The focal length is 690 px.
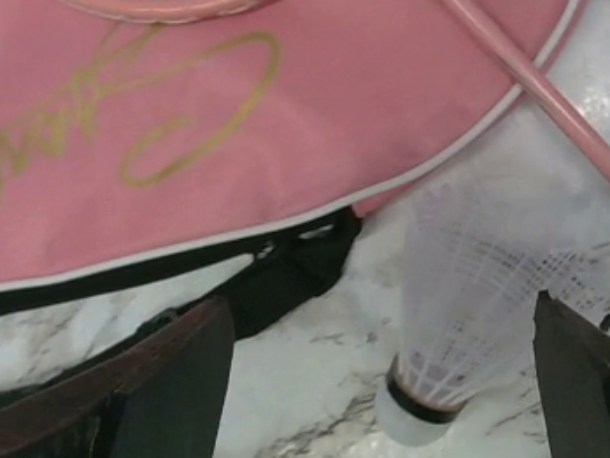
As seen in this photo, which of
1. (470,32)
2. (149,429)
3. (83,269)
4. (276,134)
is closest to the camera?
(149,429)

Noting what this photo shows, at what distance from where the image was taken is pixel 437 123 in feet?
0.672

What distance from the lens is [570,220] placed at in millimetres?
212

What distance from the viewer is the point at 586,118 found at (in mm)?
207

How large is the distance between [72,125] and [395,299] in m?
0.122

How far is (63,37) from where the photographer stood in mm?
239

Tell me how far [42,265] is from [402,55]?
140mm

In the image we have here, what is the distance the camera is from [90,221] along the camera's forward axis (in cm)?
24.1

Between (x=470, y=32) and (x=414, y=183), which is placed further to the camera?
(x=414, y=183)

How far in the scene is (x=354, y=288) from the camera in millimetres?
235

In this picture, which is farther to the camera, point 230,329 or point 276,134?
point 276,134

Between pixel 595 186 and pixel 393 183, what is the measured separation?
6.5 centimetres

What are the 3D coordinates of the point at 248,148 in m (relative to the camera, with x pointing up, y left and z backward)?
(0.026, 0.017, -0.223)

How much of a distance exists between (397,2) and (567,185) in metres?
0.078

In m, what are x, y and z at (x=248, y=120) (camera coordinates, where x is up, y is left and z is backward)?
(0.034, 0.017, -0.222)

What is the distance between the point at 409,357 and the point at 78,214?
0.120 meters

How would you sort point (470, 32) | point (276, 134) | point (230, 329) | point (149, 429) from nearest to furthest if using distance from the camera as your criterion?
point (149, 429)
point (230, 329)
point (470, 32)
point (276, 134)

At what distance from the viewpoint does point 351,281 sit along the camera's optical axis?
0.235 meters

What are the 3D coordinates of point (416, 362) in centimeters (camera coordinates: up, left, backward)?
(-4.2, -3.5, -21.5)

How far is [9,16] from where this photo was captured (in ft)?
0.801

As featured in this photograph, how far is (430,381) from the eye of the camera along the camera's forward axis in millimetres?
209

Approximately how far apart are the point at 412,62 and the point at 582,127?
5.4 centimetres

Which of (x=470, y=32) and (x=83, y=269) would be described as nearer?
(x=470, y=32)
